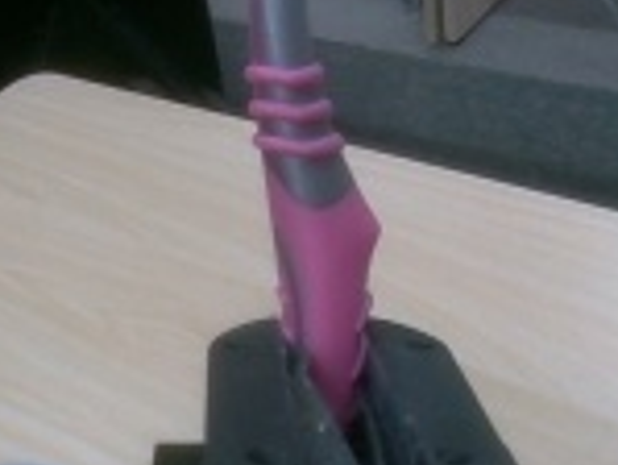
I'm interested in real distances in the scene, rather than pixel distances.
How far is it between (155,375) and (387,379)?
1.054 ft

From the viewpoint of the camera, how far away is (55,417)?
0.388m

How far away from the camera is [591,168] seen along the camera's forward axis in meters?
1.523

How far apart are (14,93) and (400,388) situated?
0.583m

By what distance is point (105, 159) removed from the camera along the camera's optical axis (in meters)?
0.541

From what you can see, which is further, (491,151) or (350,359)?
(491,151)

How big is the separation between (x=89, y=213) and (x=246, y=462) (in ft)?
1.455

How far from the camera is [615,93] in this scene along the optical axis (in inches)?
64.52

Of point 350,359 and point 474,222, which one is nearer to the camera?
point 350,359

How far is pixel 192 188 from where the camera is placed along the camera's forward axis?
19.92 inches

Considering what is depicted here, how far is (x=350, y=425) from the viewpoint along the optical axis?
10.0 centimetres

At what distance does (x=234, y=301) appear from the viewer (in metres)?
0.431

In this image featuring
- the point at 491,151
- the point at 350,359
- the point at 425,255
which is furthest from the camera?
the point at 491,151

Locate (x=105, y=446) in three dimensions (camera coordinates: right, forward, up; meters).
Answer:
(-0.087, 0.372, -0.091)

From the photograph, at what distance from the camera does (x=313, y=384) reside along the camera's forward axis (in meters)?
0.097

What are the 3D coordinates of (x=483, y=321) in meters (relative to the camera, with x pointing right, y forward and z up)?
(0.075, 0.399, -0.040)

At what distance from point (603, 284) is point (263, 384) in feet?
1.120

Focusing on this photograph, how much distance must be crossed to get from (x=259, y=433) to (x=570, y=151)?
5.104 ft

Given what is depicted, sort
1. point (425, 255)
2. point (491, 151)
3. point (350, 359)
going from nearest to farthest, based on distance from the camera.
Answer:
point (350, 359), point (425, 255), point (491, 151)

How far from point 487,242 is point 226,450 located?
37.2cm

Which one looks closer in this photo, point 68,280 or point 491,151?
point 68,280

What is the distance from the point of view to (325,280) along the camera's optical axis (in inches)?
3.80

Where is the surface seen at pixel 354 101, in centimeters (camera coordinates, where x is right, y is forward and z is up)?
(8.2, 176.8, 24.4)
